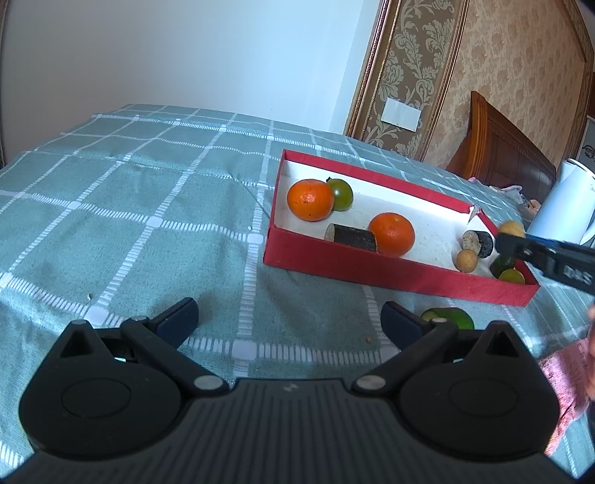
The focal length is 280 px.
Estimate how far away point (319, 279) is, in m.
0.207
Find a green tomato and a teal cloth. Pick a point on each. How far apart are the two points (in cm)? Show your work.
Green tomato: at (341, 190), depth ≈ 28.8 cm
Teal cloth: at (143, 209), depth ≈ 22.6 cm
Gap across the image ≈ 18.9 cm
Depth gap = 28.8 − 22.6 = 6.2 cm
Straight-line distance = √(gap across the image² + depth gap²) = √(18.9² + 6.2²) = 19.9 cm
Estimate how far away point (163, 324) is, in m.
0.101
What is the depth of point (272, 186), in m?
0.320
